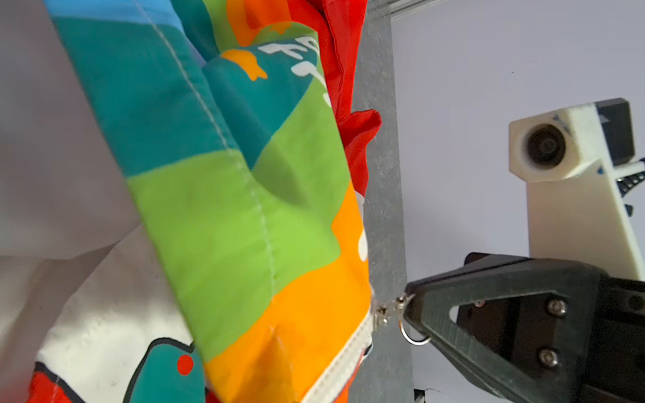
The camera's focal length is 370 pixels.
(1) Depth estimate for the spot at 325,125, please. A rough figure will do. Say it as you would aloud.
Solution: Six inches
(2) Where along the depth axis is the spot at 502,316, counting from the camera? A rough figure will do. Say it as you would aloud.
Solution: Seven inches
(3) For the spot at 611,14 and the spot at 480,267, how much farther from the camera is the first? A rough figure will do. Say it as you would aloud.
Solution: Nineteen inches
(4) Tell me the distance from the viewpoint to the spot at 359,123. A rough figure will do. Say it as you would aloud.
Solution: Sixteen inches
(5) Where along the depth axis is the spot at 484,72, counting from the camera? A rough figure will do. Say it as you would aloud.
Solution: Twenty-eight inches
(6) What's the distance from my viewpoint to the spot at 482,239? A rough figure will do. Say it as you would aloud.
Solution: Twenty-seven inches
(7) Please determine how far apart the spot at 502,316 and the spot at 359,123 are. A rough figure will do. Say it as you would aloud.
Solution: Ten inches
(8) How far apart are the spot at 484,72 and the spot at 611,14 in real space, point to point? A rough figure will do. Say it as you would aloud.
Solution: Seven inches
